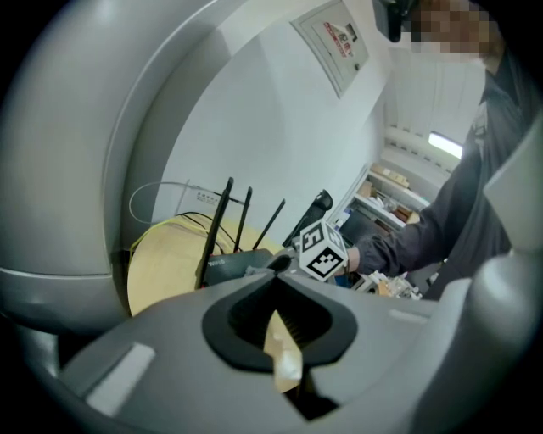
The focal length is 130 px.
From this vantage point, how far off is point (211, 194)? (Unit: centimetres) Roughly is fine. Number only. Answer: 49
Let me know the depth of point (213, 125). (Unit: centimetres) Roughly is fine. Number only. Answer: 36
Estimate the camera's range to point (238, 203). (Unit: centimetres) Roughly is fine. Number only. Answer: 58
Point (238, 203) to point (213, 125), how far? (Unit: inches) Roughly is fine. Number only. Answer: 13
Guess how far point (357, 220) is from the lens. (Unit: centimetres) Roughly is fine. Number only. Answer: 151
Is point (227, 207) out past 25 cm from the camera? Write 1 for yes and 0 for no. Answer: 1
